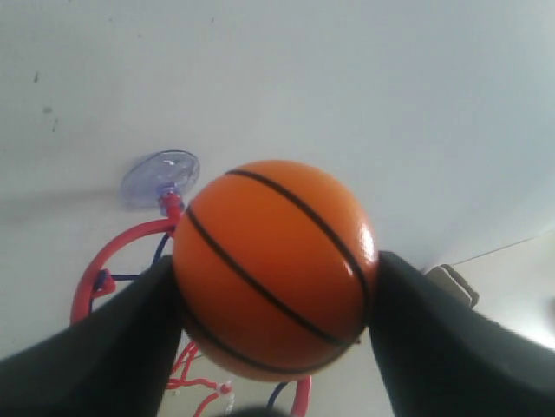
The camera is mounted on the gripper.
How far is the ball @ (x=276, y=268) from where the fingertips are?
~2.4 cm
